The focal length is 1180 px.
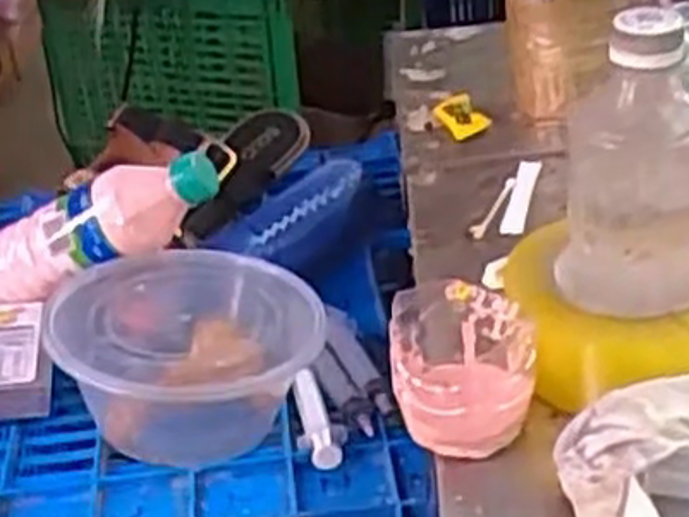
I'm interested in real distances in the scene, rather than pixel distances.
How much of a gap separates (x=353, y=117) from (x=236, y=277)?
1.090 m

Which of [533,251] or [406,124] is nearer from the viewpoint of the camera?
[533,251]

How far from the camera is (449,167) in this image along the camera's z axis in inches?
32.05

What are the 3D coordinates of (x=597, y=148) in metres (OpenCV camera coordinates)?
(0.112, -0.049, 0.533)

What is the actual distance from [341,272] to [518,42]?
0.708 feet

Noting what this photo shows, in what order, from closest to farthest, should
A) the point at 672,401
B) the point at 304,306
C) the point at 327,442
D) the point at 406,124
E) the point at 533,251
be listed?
the point at 672,401 → the point at 533,251 → the point at 327,442 → the point at 304,306 → the point at 406,124

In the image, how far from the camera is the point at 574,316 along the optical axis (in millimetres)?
554

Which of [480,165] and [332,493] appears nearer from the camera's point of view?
[332,493]

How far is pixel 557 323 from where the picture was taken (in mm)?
548

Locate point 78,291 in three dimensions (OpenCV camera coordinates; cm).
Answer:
(-17.9, 2.2, 78.6)

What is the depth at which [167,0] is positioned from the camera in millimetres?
1570

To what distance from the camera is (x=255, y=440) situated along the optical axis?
0.755m

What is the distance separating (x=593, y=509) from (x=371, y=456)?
0.243 meters

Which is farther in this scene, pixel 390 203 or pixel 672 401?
pixel 390 203

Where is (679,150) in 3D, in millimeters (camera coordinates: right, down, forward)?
(143, -47, 516)

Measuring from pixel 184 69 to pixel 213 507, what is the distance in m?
1.152

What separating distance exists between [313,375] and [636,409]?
0.295 m

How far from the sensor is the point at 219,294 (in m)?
0.781

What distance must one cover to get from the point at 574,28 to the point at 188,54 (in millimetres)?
998

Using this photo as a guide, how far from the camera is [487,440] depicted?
543 mm

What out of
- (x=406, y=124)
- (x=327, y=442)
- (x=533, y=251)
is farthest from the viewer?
(x=406, y=124)

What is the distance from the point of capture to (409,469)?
71.4 centimetres

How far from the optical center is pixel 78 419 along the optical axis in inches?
29.91
